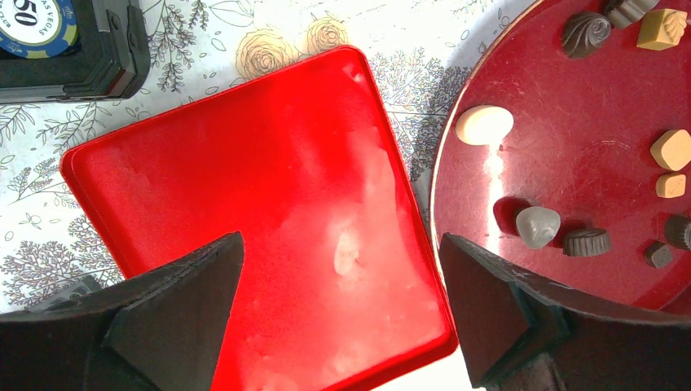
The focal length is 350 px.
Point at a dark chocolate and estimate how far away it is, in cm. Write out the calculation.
Position in the image: (588, 28)
Endpoints: (565, 29), (603, 41)
Span in the image = √((603 - 565)² + (41 - 29)²) = 40 px
Actual span ≈ 2.5 cm
Distance from the camera = focal length · actual span / span in the image = 350 · 2.5 / 40 = 21.9 cm
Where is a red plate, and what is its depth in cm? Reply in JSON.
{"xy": [267, 162], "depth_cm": 23.6}
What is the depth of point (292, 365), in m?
0.274
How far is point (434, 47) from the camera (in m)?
0.235
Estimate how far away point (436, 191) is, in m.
0.254
